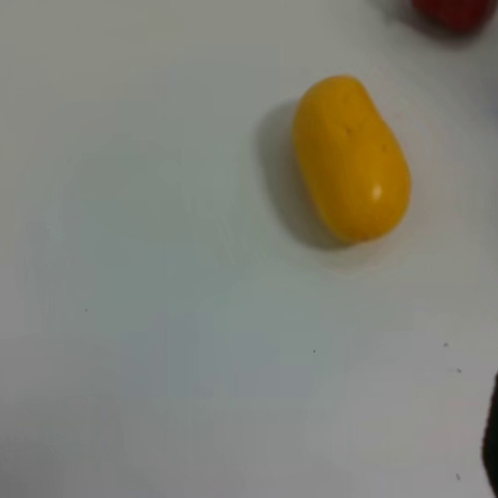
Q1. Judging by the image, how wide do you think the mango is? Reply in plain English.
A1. The true width of the mango is 5.8 centimeters.

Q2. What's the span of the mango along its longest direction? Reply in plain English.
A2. Measured end to end, the mango is approximately 10.4 centimeters.

